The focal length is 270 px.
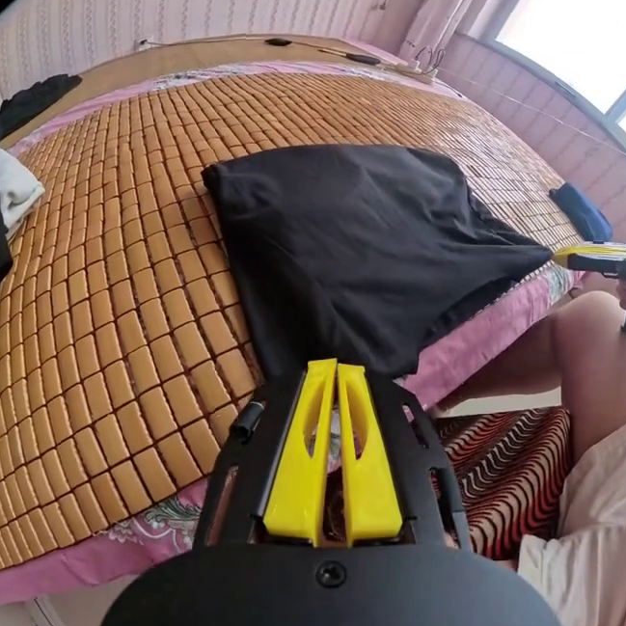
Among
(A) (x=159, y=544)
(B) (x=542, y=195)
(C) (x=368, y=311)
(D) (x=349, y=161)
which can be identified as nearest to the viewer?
(A) (x=159, y=544)

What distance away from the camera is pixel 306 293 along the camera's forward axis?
28.5cm

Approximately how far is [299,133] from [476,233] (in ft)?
1.336

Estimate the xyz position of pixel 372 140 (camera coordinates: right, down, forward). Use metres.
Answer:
(0.126, -0.408, 0.563)

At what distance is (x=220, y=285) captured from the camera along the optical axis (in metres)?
0.302

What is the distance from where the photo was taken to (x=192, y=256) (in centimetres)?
31.6

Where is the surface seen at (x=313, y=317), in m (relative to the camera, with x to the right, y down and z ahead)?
(0.001, 0.005, 0.274)

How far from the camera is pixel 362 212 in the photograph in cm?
37.6

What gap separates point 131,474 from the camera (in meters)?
0.191

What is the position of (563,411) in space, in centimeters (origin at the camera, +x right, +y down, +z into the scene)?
(43.3, 15.2, 31.6)

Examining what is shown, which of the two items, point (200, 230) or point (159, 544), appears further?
point (200, 230)

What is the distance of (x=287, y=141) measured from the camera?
49.6 centimetres

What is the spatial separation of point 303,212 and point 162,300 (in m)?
0.201

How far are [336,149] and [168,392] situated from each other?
1.401 ft

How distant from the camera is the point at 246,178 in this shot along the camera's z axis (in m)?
0.347

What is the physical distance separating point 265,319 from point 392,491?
23.6cm

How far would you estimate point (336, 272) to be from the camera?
328mm

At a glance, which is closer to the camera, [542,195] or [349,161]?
[349,161]

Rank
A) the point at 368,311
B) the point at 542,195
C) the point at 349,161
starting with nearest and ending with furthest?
the point at 368,311, the point at 349,161, the point at 542,195

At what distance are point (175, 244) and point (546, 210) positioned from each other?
0.984 m

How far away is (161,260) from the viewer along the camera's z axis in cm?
30.6

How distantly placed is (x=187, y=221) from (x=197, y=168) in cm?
13.9
